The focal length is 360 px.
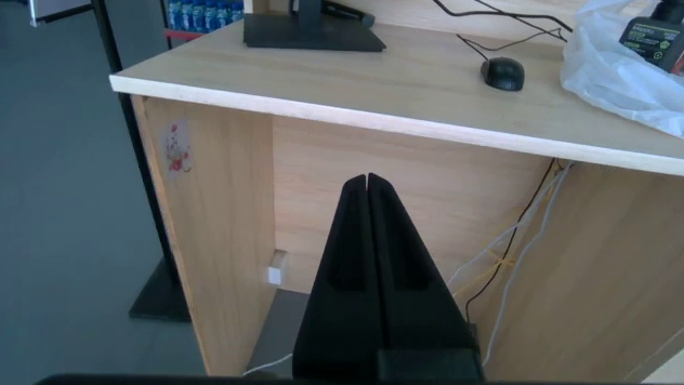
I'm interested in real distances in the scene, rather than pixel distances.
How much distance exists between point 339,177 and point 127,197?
116.4cm

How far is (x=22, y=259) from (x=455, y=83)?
1.691 metres

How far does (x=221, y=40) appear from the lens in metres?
0.560

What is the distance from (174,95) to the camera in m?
0.410

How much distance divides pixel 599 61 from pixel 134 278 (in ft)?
4.837

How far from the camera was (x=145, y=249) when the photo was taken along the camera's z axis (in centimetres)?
140.2

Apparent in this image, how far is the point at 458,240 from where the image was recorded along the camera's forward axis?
106.7 centimetres

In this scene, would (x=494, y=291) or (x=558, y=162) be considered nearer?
(x=558, y=162)

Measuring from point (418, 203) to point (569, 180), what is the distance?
1.200 ft

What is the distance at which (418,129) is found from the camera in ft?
1.246

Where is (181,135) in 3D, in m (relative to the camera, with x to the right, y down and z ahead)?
(-0.227, -0.079, 0.497)

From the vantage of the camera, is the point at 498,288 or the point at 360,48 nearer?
the point at 360,48

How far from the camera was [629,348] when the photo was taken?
60.9cm

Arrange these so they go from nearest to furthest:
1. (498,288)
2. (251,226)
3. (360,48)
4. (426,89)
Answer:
(426,89)
(360,48)
(251,226)
(498,288)

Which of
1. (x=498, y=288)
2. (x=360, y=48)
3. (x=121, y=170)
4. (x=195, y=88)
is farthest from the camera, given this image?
(x=121, y=170)

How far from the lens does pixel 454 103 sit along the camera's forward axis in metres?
0.429

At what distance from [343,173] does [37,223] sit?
1.413 m

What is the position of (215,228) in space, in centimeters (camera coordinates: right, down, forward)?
(-23.6, 6.9, 65.5)

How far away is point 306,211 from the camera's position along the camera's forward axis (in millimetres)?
1060

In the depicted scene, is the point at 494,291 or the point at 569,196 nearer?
the point at 569,196

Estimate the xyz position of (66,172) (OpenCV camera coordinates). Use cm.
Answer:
(-135.7, -9.9, 172.1)

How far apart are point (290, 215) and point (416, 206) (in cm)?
37.6

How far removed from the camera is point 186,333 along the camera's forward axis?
1.156 m
